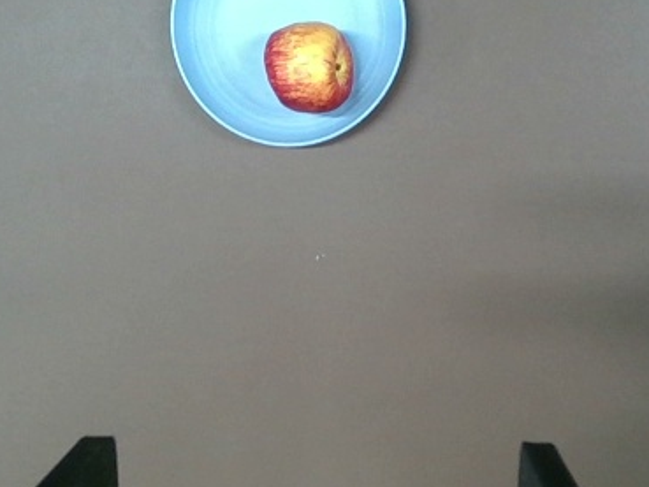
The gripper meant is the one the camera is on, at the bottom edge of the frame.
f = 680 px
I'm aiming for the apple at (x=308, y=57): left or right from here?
For the apple at (x=308, y=57), it's left.
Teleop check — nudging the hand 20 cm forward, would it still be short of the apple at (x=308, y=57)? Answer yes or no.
yes
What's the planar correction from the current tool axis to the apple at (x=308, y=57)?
Move the gripper 3.2 cm left and 15.8 cm up.
